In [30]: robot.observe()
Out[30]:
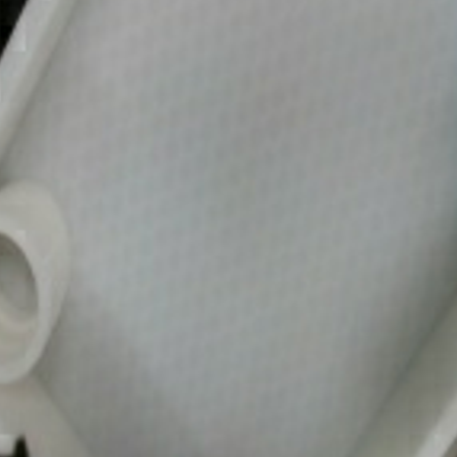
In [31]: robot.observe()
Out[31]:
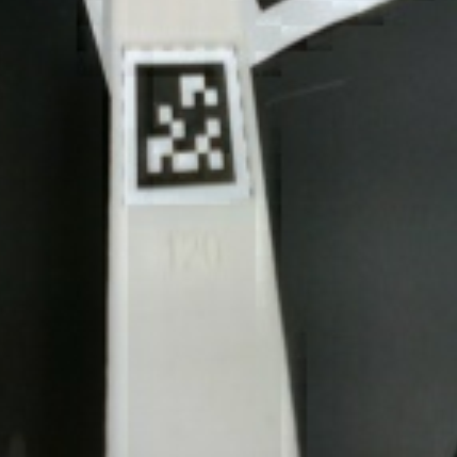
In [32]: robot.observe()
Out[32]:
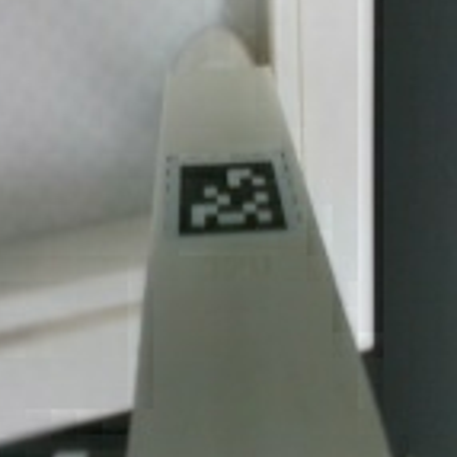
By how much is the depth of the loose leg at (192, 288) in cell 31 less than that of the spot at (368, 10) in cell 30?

8.5 centimetres

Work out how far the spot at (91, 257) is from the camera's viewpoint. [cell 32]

about 18.3 centimetres

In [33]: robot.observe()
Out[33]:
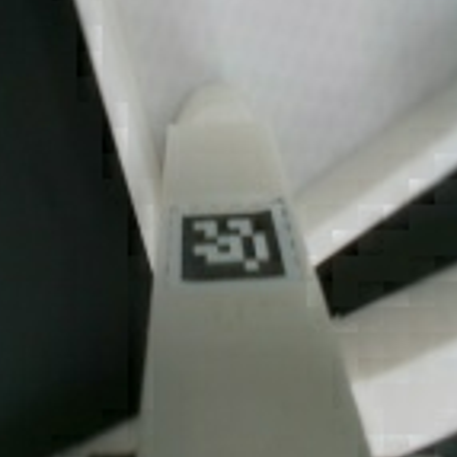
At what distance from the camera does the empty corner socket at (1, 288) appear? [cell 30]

about 18.4 centimetres

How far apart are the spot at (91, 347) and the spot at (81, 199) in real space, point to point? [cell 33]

about 3.4 centimetres

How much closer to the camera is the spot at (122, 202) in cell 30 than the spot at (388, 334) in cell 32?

3.0 centimetres

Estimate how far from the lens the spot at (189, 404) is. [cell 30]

about 19.7 centimetres

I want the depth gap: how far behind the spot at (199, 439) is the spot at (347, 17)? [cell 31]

about 9.0 centimetres

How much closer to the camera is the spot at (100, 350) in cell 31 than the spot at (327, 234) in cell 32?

5.1 centimetres

